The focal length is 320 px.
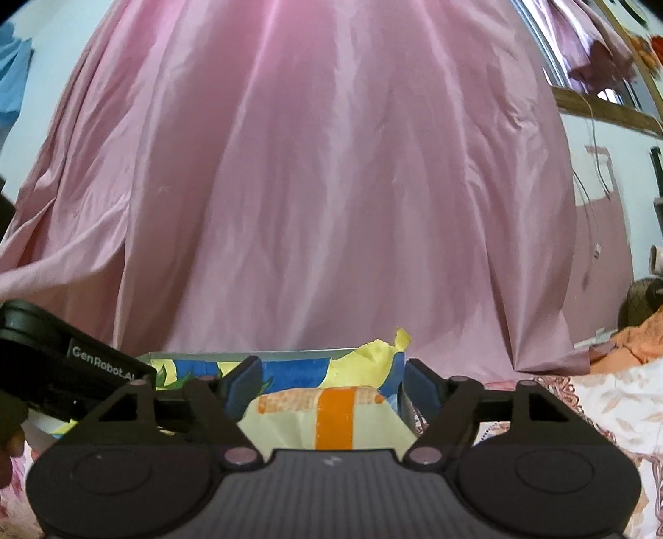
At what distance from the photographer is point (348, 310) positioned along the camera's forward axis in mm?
424

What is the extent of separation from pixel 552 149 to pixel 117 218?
69.8cm

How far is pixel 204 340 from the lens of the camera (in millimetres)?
436

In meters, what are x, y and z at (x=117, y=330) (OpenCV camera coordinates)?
(-0.285, 0.076, 0.342)

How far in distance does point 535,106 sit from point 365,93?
11.78 inches

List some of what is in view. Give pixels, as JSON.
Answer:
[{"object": "cream snack bag", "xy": [331, 416]}]

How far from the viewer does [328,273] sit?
1.360 feet

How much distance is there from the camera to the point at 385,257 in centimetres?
43.4

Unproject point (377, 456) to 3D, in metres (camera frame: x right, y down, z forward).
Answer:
(0.009, 0.037, 0.054)

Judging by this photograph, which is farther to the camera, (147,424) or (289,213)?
(289,213)

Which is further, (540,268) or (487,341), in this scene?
(487,341)

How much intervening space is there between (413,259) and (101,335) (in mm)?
468

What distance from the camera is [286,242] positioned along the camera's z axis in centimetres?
42.5

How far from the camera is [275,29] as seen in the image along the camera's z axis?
1.672 feet

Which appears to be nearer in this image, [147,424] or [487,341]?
[147,424]

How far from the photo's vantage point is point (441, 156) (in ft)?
1.55

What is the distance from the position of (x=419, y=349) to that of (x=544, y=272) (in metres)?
0.24

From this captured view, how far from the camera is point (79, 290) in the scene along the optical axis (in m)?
0.31
